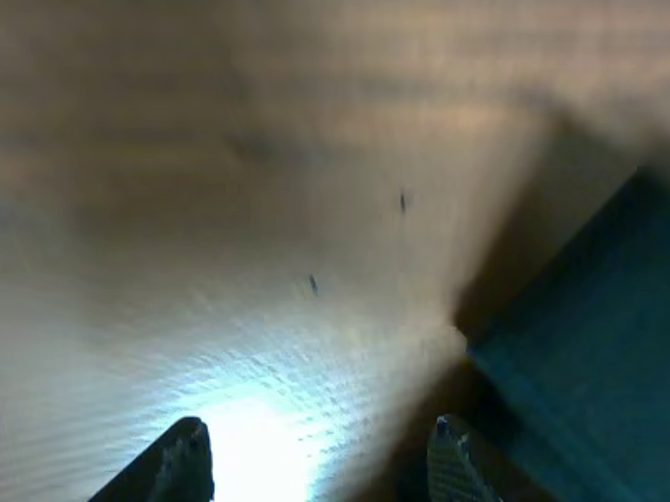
forward distance from the gripper tips along the gripper's pointing direction to the dark fabric at column 662, row 358 (millimetres): 60
sideways move to the dark fabric at column 662, row 358 (millimetres): 103 right
